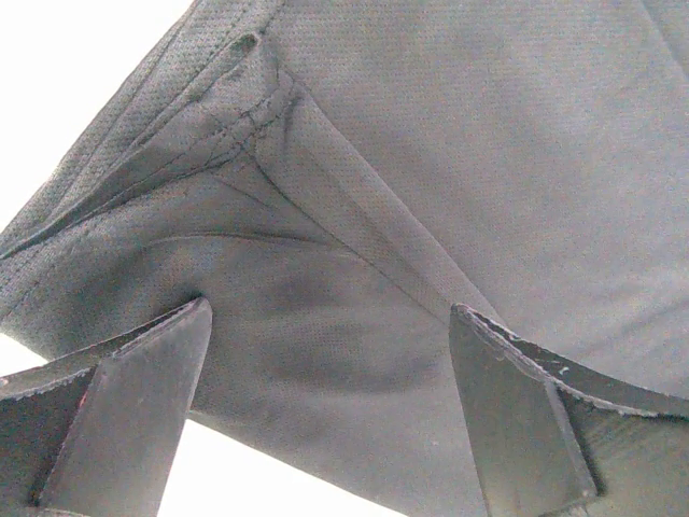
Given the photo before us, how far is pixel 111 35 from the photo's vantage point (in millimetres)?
114

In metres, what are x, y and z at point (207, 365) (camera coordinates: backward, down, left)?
(-0.155, 0.039, 0.050)

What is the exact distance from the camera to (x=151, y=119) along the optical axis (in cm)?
12.0

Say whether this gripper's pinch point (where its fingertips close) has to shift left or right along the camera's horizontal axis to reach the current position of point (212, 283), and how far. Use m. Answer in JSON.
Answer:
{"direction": "left", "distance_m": 0.039}

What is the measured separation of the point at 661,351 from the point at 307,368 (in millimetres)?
208

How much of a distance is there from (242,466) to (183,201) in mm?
123

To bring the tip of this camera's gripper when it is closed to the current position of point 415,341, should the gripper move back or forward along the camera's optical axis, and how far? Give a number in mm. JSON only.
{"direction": "forward", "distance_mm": 33}

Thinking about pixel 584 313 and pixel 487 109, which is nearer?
pixel 487 109

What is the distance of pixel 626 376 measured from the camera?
0.238m

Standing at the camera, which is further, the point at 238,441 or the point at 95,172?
the point at 238,441

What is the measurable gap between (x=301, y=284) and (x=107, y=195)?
6.9 cm

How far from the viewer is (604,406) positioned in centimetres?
6.2

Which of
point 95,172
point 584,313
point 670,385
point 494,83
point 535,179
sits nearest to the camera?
point 95,172

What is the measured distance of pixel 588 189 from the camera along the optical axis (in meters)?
0.181

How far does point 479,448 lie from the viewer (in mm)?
113

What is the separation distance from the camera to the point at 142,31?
11.5 centimetres

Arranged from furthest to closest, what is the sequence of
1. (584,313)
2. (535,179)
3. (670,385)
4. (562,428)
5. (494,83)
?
(670,385)
(584,313)
(535,179)
(494,83)
(562,428)

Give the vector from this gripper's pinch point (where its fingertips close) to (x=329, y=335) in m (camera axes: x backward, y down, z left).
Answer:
(-0.018, 0.012, -0.001)

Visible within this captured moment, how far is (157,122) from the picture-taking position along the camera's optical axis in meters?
0.119

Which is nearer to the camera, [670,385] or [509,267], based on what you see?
[509,267]

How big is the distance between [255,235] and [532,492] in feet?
0.348

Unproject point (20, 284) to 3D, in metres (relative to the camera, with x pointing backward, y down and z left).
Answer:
(-0.121, 0.007, 0.093)

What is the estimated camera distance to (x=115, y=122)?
0.118 metres

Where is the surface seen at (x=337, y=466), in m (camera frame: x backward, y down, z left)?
(-0.198, 0.097, 0.003)

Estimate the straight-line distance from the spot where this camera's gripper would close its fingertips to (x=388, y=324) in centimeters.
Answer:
3.6

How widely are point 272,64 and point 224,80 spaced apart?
0.015m

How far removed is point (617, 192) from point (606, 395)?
0.490 feet
